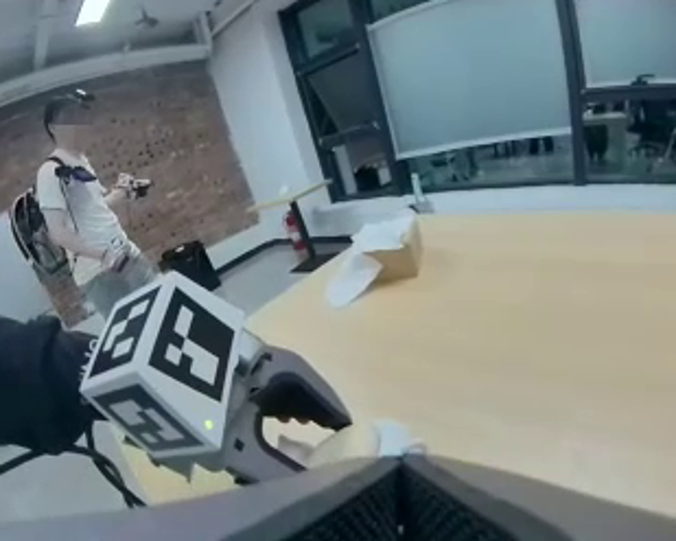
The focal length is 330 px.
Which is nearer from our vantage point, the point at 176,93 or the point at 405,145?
the point at 405,145

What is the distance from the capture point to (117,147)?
3.124m

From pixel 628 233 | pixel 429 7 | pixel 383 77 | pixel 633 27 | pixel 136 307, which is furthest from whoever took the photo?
pixel 383 77

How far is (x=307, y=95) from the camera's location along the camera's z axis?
337.1cm

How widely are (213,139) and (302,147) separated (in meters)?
1.215

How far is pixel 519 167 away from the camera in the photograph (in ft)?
7.967

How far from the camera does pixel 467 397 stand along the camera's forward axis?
34.4cm

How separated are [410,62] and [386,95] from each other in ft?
1.250

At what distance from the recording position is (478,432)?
0.295 meters

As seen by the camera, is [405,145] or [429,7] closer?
[429,7]

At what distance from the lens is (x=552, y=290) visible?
46.6 centimetres

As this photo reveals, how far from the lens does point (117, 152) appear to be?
10.266 ft

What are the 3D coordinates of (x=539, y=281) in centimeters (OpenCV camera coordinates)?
(34.4, 1.6, 50.0)

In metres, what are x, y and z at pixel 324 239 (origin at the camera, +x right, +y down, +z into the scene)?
(-0.157, -0.356, 3.882)

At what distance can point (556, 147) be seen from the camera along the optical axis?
7.026ft

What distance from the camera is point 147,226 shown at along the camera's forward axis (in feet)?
11.247

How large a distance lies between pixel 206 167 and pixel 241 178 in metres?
0.474

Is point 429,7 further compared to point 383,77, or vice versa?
point 383,77

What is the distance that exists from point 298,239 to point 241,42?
2.232 metres

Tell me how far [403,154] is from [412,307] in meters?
2.803

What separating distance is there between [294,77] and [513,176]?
8.007 ft

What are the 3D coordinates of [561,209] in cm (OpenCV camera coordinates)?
(170.7, -50.7, 217.7)

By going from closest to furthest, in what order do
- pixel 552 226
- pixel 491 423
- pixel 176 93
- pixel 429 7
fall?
pixel 491 423, pixel 552 226, pixel 429 7, pixel 176 93
